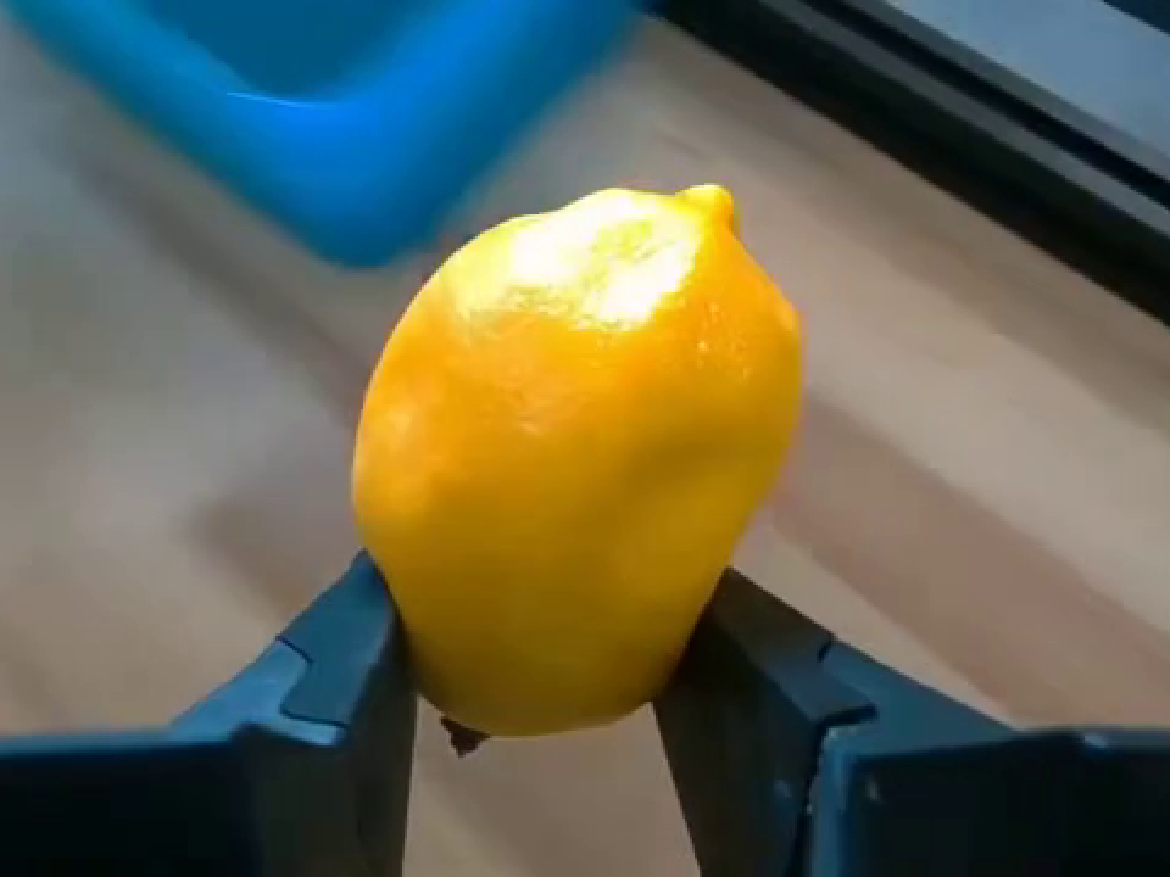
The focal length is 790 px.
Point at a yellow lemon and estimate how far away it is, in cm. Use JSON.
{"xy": [581, 451], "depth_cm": 7.2}
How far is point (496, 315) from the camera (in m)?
0.077
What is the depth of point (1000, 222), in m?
0.191
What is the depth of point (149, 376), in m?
0.191
